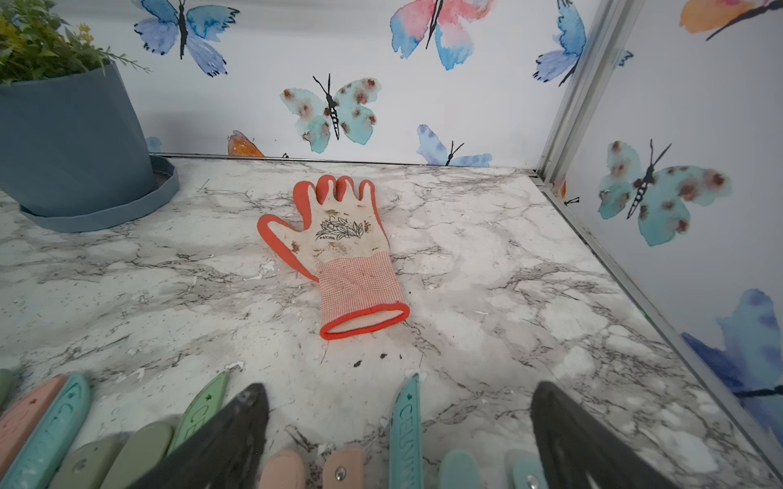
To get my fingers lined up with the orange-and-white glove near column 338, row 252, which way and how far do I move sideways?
left: 53 millimetres
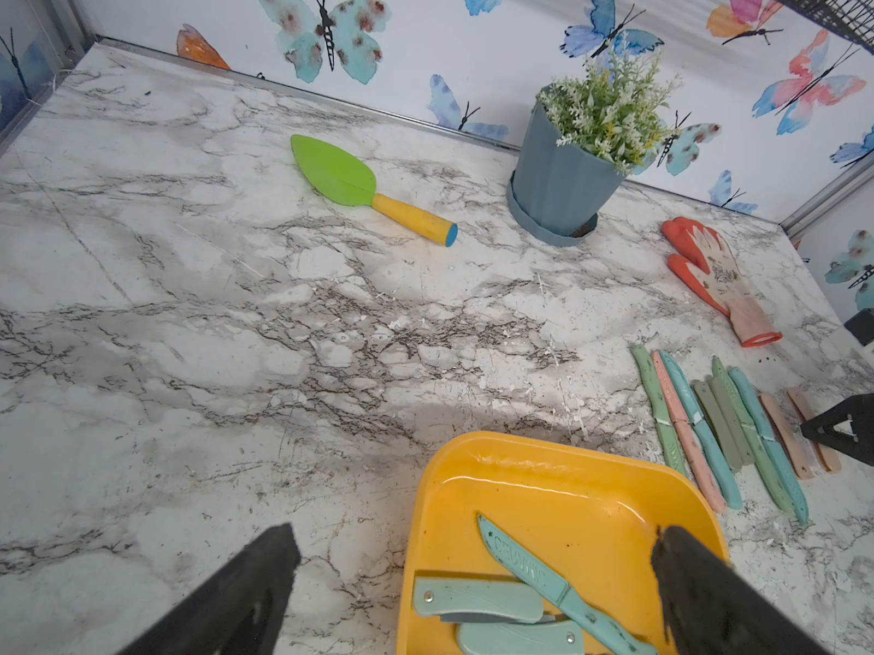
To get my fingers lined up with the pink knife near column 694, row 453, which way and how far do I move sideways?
right: 230 millimetres
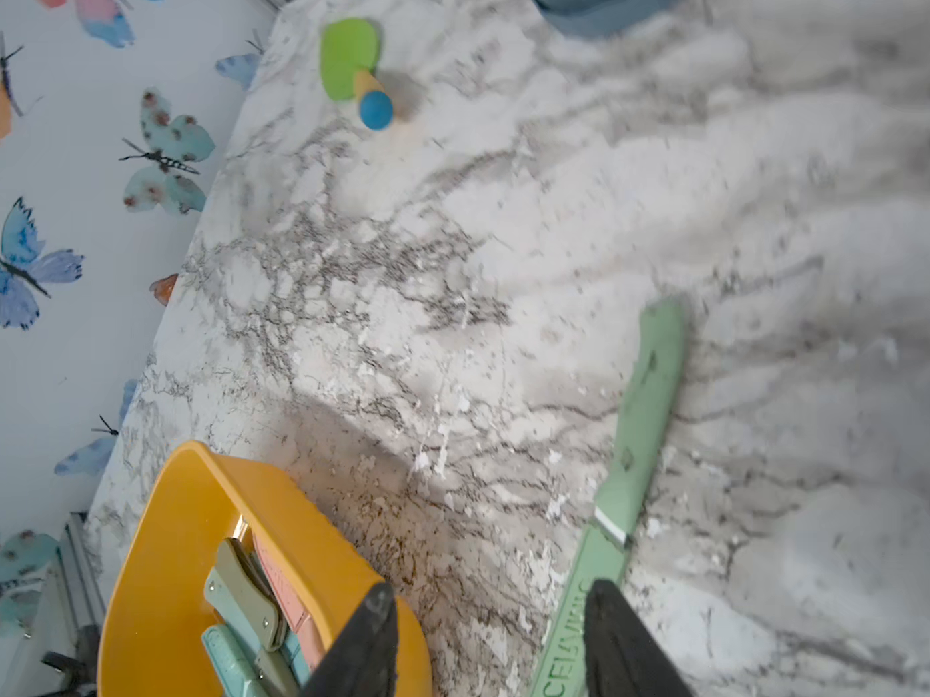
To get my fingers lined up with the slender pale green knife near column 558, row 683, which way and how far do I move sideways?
right: 31 millimetres
